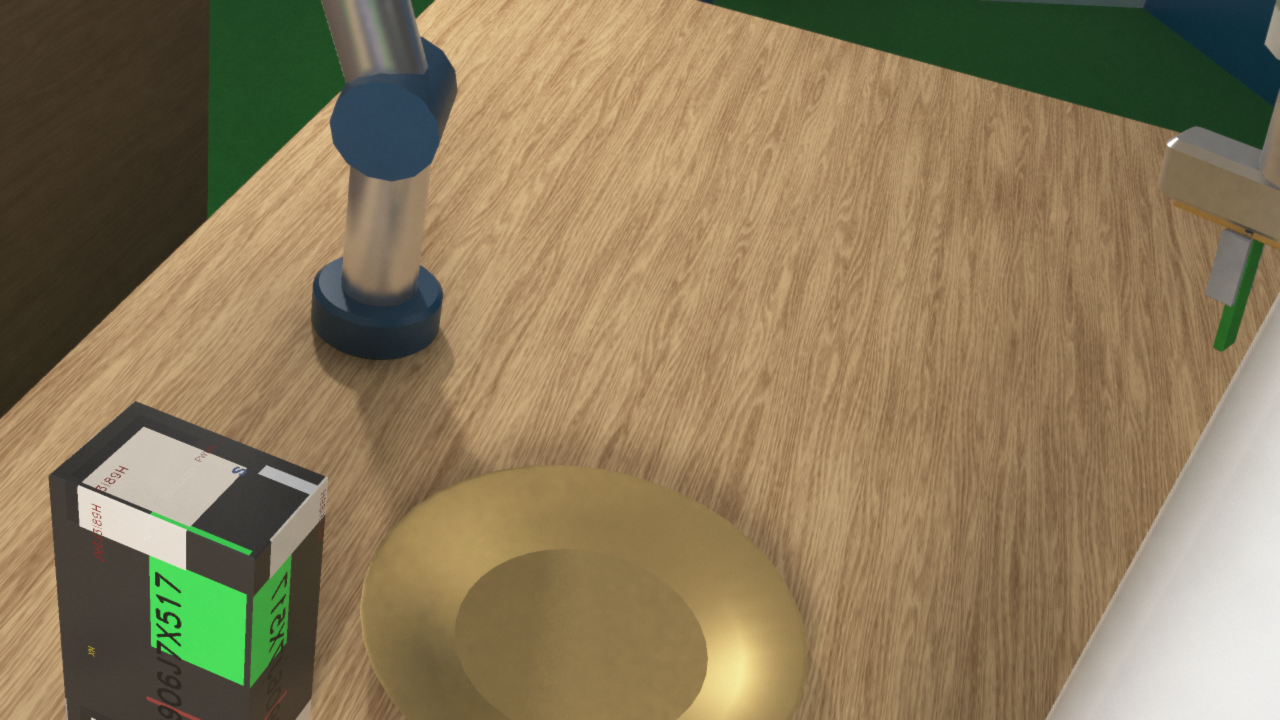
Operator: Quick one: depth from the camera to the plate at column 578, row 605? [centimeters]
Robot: roughly 84.4 cm
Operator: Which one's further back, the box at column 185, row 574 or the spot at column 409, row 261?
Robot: the spot at column 409, row 261
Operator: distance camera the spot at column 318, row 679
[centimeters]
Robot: roughly 77.1 cm
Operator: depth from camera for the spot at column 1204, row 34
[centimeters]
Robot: roughly 405.5 cm
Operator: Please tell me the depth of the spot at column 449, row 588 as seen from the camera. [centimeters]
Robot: roughly 83.1 cm
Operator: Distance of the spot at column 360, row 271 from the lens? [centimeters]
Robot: roughly 97.8 cm
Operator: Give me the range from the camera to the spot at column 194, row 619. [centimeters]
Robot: roughly 63.8 cm
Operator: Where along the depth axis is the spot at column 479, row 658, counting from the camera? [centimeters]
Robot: roughly 79.8 cm
